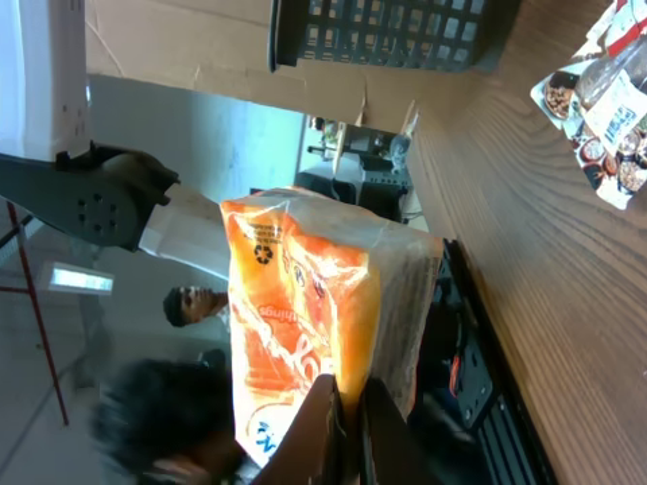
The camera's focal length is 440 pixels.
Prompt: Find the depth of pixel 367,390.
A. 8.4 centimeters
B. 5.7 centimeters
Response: A. 8.4 centimeters

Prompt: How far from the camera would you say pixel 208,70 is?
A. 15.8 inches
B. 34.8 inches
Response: B. 34.8 inches

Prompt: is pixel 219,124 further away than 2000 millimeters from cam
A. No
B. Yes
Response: B. Yes

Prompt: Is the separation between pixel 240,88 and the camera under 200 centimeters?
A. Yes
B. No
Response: A. Yes

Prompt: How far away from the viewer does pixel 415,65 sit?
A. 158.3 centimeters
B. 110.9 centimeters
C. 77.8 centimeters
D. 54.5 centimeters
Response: D. 54.5 centimeters

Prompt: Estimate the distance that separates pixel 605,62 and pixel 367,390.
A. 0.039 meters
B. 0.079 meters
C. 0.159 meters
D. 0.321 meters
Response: D. 0.321 meters

